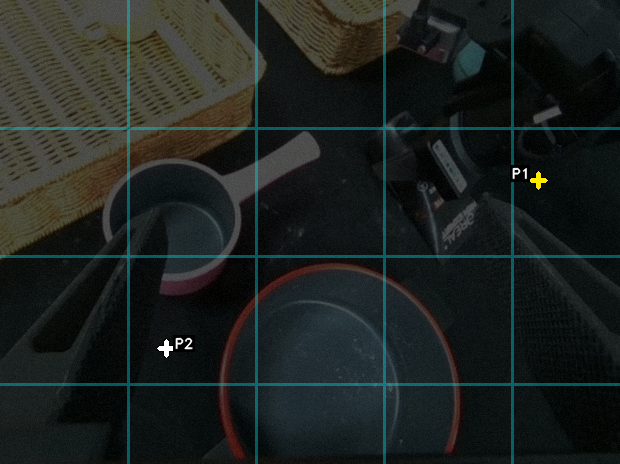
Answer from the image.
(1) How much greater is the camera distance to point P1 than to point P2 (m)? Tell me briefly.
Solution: The gap is 0.158 metres.
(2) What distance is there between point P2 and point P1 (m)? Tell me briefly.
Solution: Close to 0.393 metres.
